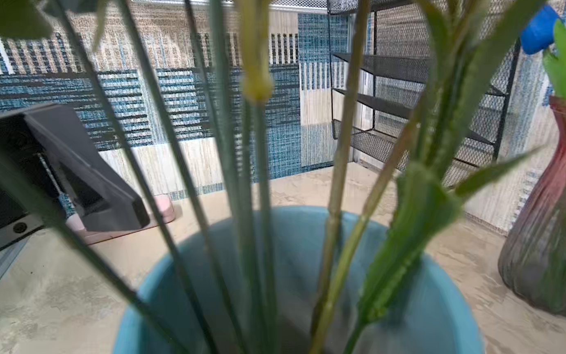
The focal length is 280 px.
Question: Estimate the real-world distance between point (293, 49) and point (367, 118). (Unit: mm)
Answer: Estimated: 246mm.

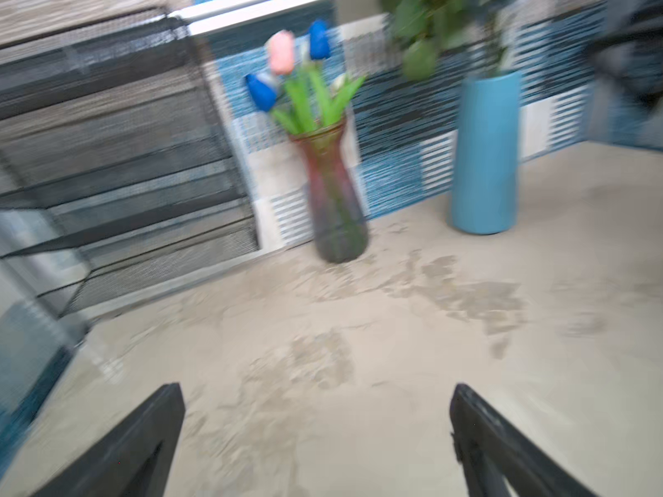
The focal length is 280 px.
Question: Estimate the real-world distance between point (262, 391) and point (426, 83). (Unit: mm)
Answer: Estimated: 578mm.

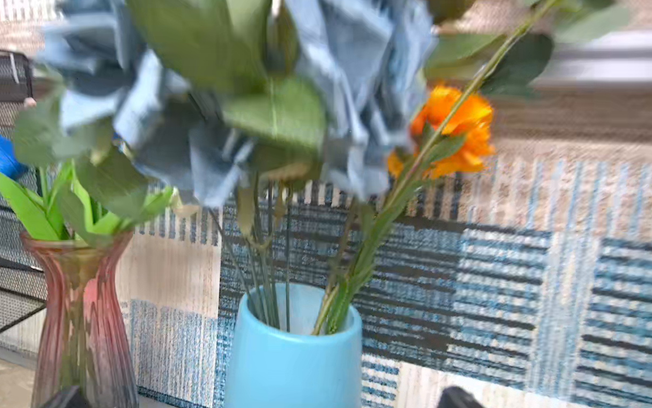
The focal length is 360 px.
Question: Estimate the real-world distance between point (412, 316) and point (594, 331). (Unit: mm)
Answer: Estimated: 149mm.

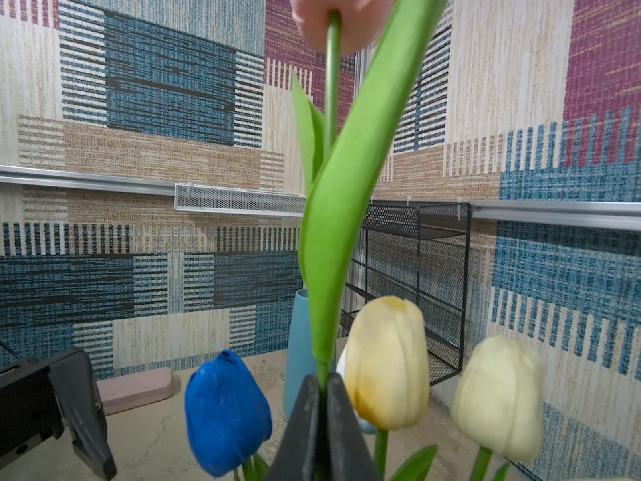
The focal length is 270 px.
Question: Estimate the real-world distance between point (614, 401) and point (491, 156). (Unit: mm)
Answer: Estimated: 367mm.

